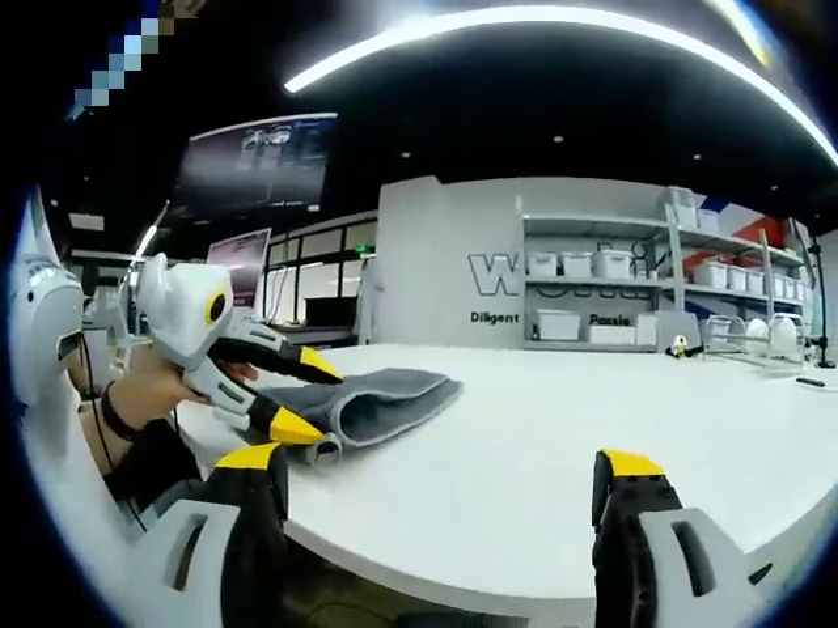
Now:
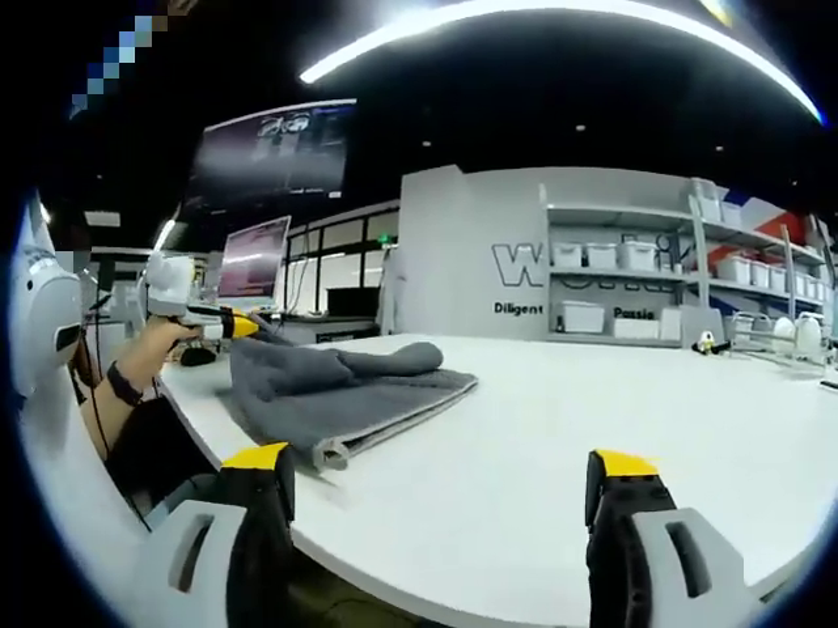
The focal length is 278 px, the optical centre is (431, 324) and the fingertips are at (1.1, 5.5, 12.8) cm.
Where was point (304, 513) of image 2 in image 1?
[301, 506]
